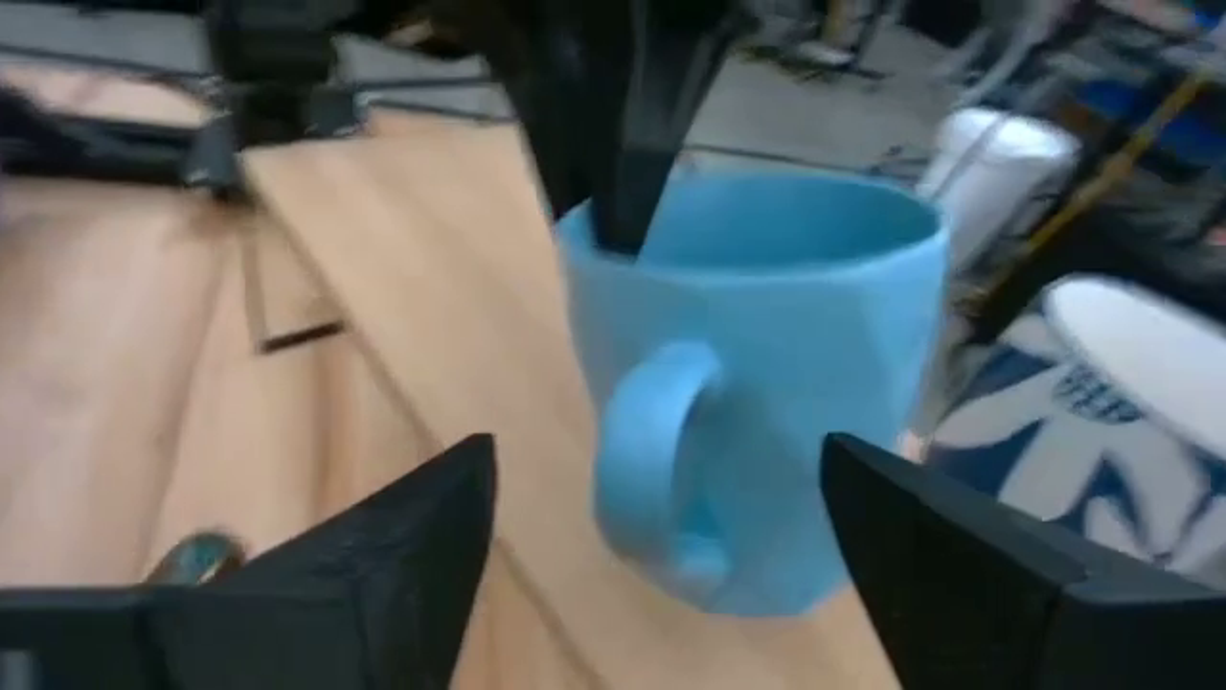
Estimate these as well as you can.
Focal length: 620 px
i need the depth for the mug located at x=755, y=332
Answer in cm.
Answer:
About 11.5 centimeters
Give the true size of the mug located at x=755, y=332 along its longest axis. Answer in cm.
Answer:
About 11.8 centimeters
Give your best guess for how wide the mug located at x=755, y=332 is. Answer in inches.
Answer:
About 2.8 inches
